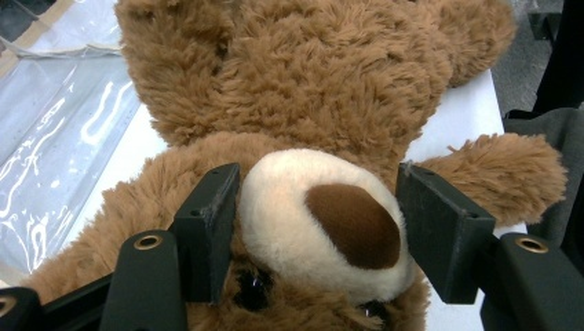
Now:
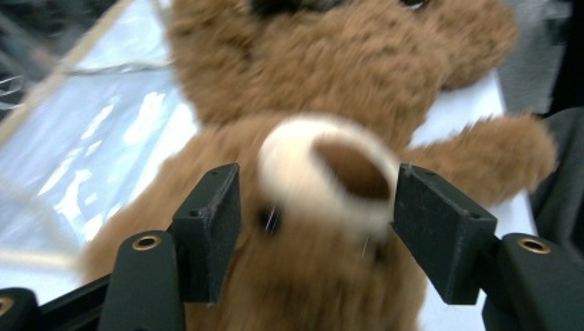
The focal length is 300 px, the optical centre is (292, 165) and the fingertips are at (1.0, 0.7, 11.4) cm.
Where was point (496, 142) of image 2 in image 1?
[501, 167]
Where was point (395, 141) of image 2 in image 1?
[394, 163]
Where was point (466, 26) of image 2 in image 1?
[466, 23]
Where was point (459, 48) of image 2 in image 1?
[458, 47]
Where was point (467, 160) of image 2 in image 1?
[469, 184]
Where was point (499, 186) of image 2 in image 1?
[502, 216]
